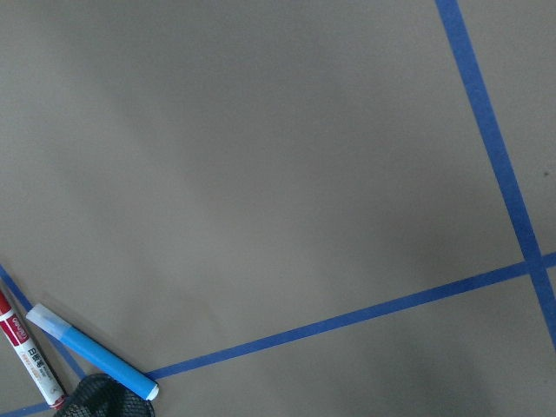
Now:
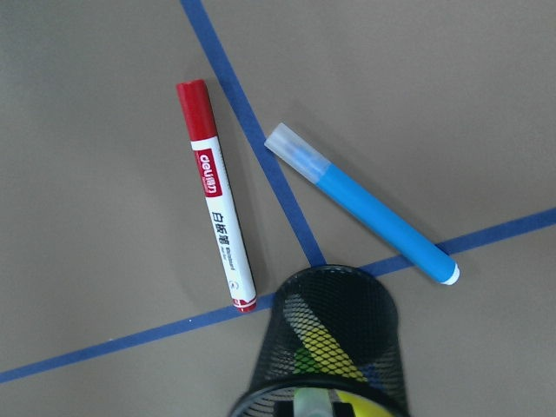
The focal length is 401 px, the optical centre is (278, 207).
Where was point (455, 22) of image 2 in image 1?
[113, 257]
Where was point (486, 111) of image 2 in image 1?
[145, 302]
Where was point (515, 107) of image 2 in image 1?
[159, 301]
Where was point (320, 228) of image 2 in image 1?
[80, 360]
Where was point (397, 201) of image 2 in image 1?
[116, 347]
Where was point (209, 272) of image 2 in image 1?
[27, 382]
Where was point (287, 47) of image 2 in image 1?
[32, 264]
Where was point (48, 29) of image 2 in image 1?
out of view
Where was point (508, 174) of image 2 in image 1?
[170, 336]
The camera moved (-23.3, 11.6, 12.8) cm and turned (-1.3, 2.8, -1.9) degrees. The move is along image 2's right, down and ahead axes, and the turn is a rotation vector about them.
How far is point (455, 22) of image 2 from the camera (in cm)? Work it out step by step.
Match in image 1: (113, 257)
Lens distortion: small
With the camera's turn undone = (113, 257) rotated by (1.3, -2.8, 1.9) degrees = (89, 243)
Disparity in x = 89 − 455 = -366 px
Pixels from centre = 89 − 278 = -189 px
Depth = (focal length × move right − pixels from centre × move ahead) ÷ disparity = (401 × (-23.3) − (-189) × 12.8) ÷ (-366) = (-9343.3 − (-2419.2)) ÷ (-366) = -6924.1 ÷ (-366) = 18.9 cm
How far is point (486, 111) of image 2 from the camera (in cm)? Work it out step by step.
Match in image 1: (145, 302)
Lens distortion: small
With the camera's turn undone = (145, 302) rotated by (1.3, -2.8, 1.9) degrees = (121, 289)
Disparity in x = 121 − 486 = -365 px
Pixels from centre = 121 − 278 = -157 px
Depth = (focal length × move right − pixels from centre × move ahead) ÷ disparity = (401 × (-23.3) − (-157) × 12.8) ÷ (-365) = (-9343.3 − (-2009.6)) ÷ (-365) = -7333.7 ÷ (-365) = 20.1 cm
